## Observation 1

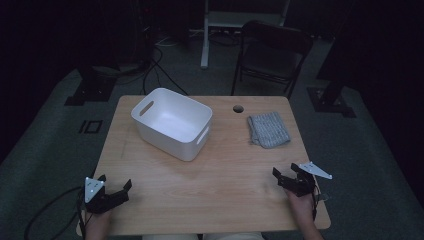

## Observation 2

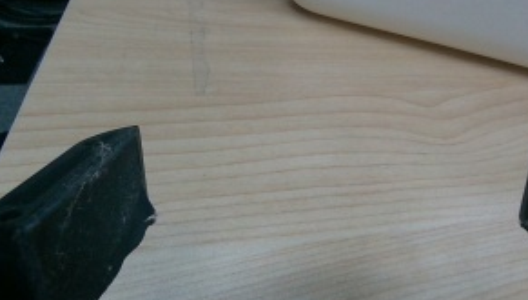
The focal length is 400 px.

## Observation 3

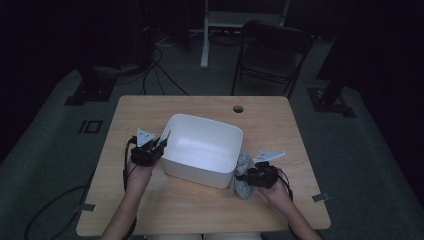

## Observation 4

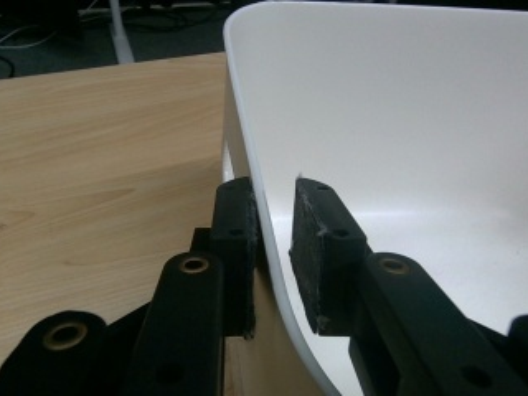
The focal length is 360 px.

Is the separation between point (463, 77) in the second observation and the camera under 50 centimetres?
yes
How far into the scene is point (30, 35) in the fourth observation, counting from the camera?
about 162.1 centimetres
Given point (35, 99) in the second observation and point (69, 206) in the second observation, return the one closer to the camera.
point (69, 206) in the second observation
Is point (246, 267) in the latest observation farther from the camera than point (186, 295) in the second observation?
no
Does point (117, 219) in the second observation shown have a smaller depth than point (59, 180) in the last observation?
yes
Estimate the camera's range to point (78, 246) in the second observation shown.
about 7.2 centimetres
